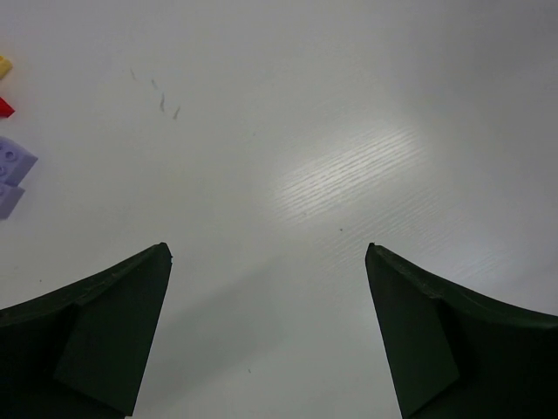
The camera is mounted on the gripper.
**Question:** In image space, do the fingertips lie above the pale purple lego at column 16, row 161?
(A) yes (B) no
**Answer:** (B)

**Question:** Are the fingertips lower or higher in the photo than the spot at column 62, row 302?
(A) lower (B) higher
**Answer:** (B)

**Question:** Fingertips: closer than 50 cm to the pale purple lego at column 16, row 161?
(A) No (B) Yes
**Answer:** (B)

